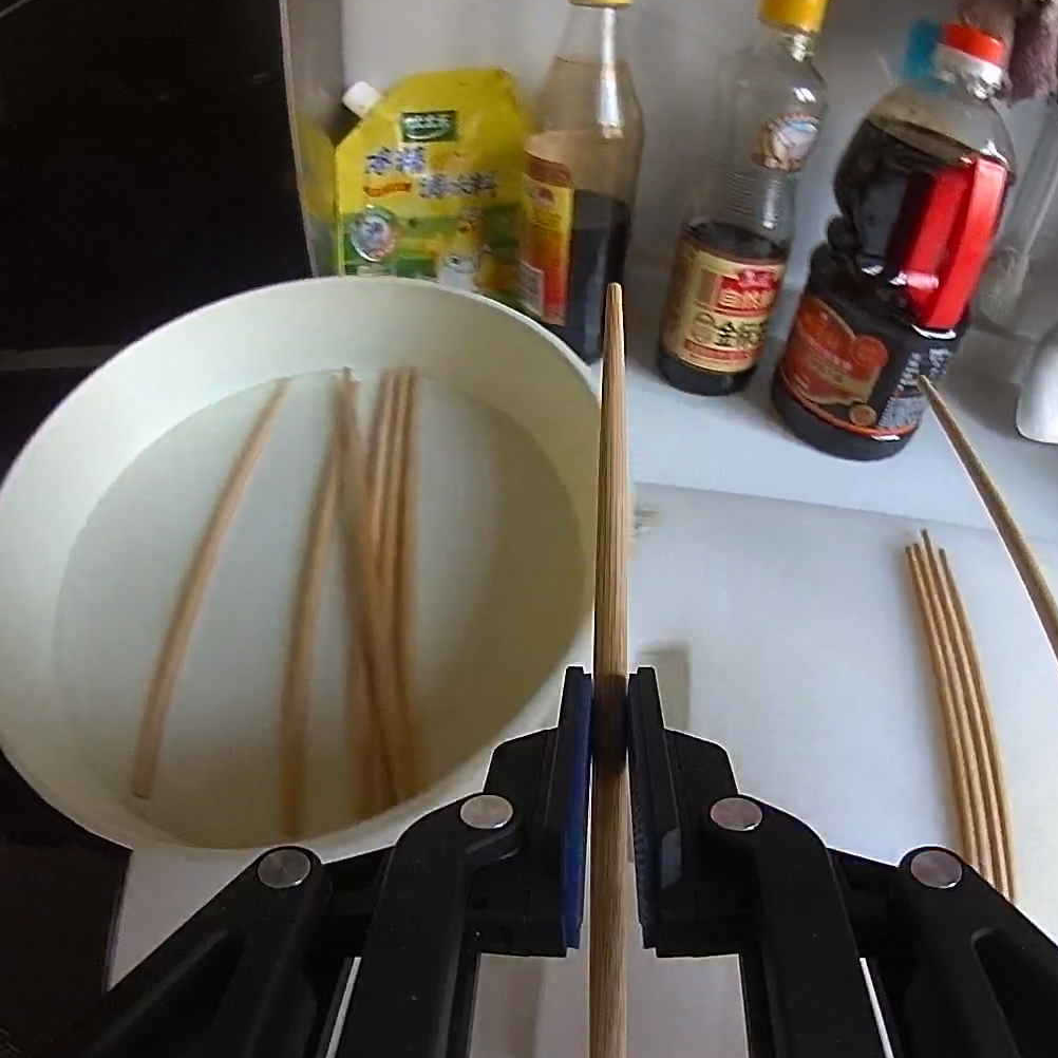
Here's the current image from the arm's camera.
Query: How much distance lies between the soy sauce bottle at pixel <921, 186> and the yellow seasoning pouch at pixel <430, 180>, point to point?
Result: 29.0cm.
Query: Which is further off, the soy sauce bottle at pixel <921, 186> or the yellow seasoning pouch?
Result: The yellow seasoning pouch.
